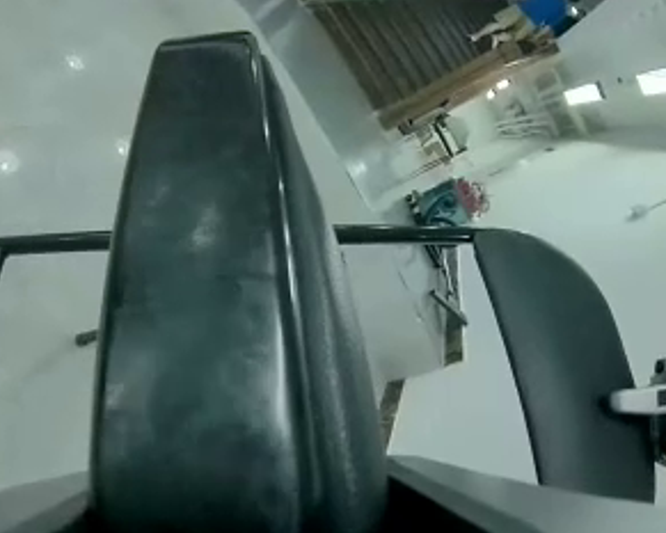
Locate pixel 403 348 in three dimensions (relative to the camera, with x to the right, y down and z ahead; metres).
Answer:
(0.328, 0.369, 1.565)

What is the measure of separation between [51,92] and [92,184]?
0.941 feet

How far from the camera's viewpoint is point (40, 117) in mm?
597

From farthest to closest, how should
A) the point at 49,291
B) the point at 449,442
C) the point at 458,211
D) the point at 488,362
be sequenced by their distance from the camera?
the point at 458,211 → the point at 488,362 → the point at 449,442 → the point at 49,291

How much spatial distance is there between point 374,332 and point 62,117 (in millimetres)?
1416

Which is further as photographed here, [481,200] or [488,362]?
[481,200]

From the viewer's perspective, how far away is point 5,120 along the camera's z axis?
517mm

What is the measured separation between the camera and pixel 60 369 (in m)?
0.476

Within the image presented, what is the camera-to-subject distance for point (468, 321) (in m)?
1.851

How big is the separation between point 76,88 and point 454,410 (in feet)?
5.357

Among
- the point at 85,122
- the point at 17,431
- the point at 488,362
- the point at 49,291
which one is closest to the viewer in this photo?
the point at 17,431

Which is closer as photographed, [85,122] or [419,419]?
[85,122]

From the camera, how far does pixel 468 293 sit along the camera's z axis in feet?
7.045

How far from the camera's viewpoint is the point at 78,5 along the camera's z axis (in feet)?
2.682

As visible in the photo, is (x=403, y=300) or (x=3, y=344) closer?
(x=3, y=344)

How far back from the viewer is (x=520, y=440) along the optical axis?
989 mm

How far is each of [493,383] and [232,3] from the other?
73.47 inches

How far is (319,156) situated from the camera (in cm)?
138.0

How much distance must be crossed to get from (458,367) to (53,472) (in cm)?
151.6

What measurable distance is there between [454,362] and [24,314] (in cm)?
159.8

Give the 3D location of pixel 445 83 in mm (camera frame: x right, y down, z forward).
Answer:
(941, -1472, 2690)

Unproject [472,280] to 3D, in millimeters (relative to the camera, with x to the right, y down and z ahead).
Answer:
(925, 82, 2294)

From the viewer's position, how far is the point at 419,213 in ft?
7.629
